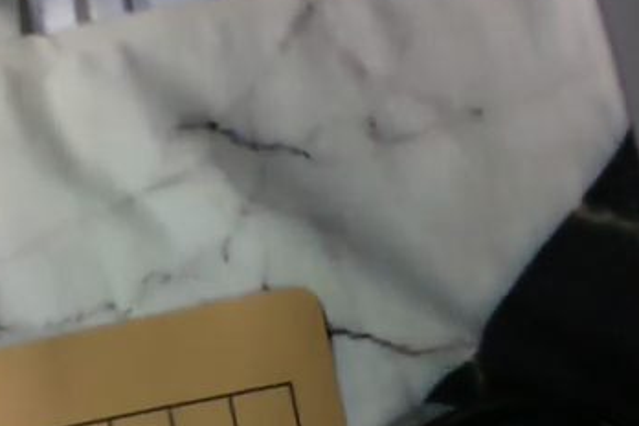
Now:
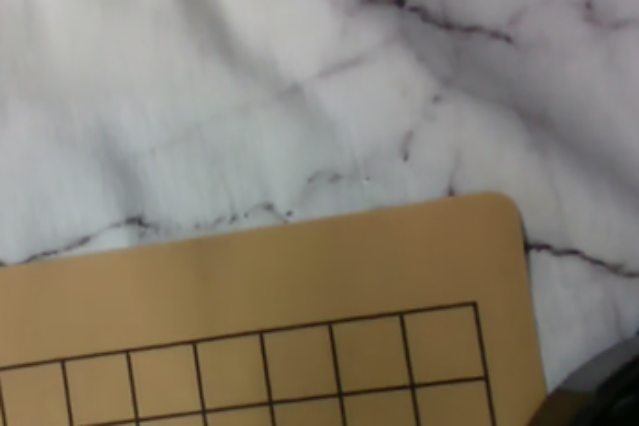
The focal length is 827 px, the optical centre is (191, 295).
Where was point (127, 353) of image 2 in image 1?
out of view
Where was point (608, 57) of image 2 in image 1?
[388, 169]
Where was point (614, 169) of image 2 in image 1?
[397, 264]
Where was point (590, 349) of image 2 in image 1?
[388, 418]
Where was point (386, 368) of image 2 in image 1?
out of view
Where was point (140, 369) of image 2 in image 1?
out of view
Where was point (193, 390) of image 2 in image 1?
out of view
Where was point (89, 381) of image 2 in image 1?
out of view
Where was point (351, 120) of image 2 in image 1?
[177, 228]
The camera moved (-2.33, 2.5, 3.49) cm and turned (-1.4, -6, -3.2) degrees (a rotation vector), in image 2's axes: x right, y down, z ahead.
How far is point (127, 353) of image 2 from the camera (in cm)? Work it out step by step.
Same point in image 1: out of view, so can't triangulate
Estimated depth ≈ 27.8 cm
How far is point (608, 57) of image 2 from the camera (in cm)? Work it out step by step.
Same point in image 1: (388, 169)
Lens distortion: small
With the camera's turn undone = (388, 169) rotated by (1.4, 6, 3.2) degrees = (491, 158)
Parallax in x = 491 - 608 = -117 px
Pixels from centre = 491 - 191 = 300 px
Depth = (focal length * move right - pixels from centre * move ahead) / parallax = (827 * (-2.33) - 300 * 3.49) / (-117) = (-1926.91 - 1047) / (-117) = -2973.91 / (-117) = 25.4 cm
